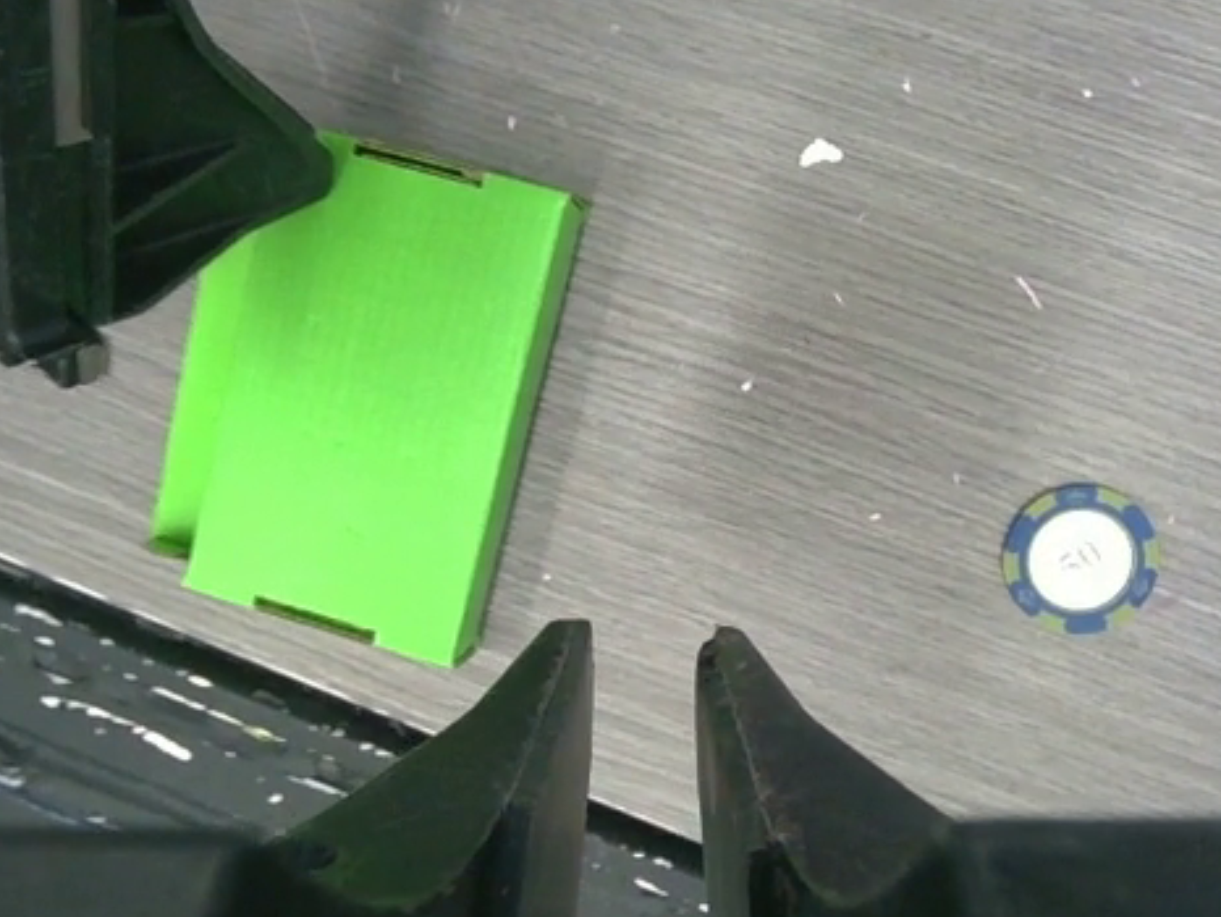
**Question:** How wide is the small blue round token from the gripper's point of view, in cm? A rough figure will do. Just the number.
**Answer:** 4

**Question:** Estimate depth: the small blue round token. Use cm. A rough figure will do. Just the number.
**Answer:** 30

